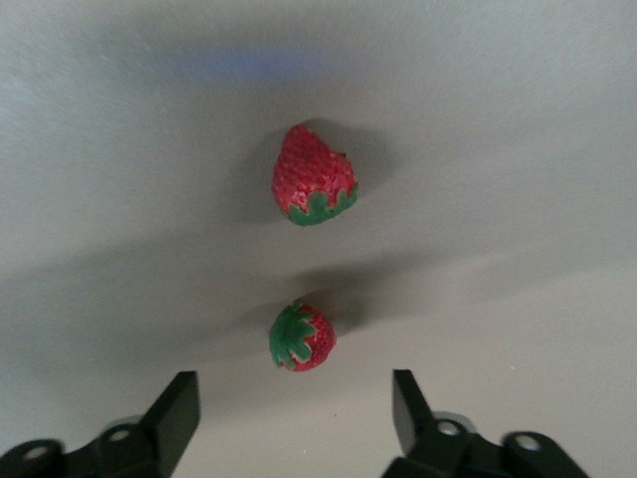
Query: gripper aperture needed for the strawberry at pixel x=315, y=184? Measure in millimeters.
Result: 32 mm
